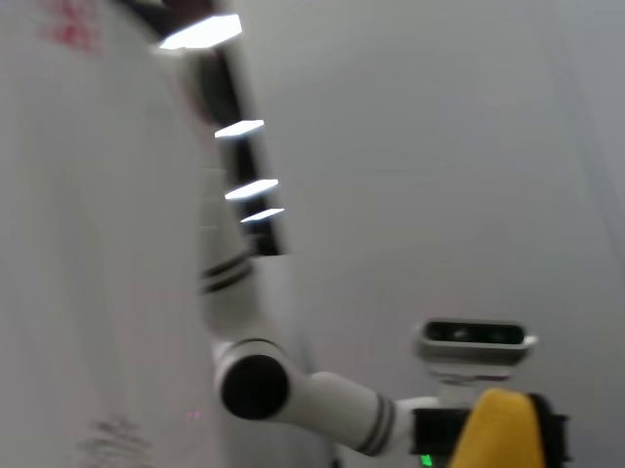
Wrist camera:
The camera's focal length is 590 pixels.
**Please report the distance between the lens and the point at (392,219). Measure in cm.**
75.6 cm

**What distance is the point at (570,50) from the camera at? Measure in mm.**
710 mm

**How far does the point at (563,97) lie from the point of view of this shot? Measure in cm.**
70.6 cm

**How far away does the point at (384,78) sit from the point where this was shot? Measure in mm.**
781 mm

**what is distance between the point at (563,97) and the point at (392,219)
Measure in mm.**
248 mm

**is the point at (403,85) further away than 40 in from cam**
Nope

